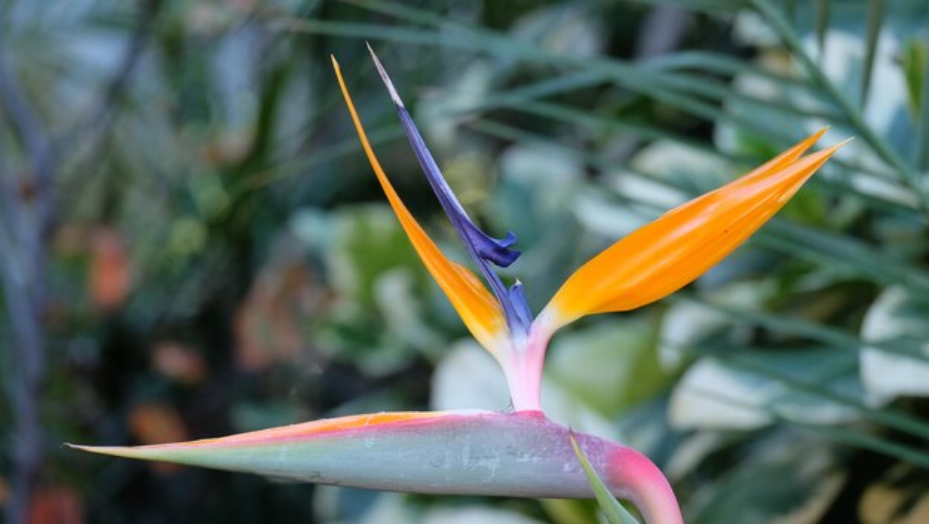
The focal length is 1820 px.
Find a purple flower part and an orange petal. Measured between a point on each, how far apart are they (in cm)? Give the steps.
Purple flower part: pixel (463, 221), depth ≈ 55.2 cm
Orange petal: pixel (434, 259), depth ≈ 52.9 cm
Difference in the image plane ≈ 1.4 cm
Depth difference = 55.2 - 52.9 = 2.3 cm
Straight-line distance = √(difference in the image plane² + depth difference²) = √(1.4² + 2.3²) = 2.7 cm
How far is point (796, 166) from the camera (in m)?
0.50
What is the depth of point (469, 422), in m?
0.51
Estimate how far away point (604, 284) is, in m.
0.52
